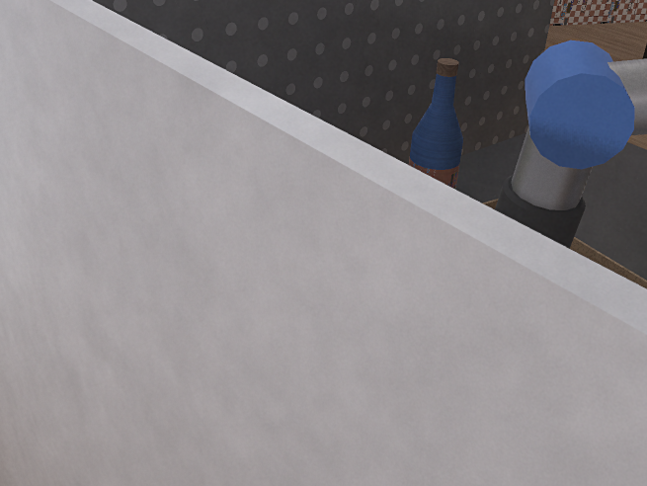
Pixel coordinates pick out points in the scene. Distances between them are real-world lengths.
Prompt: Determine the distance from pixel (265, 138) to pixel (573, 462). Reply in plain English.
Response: My estimate is 0.168 m.

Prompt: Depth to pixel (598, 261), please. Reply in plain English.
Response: I'd say 1.143 m.

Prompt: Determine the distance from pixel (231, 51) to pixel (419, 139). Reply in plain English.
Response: Just about 0.324 m.

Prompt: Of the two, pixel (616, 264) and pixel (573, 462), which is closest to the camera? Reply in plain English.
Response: Going with pixel (573, 462).

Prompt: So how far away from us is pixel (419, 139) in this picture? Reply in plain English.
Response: Its depth is about 1.164 m.

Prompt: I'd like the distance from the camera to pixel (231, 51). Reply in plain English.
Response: 1.234 m.

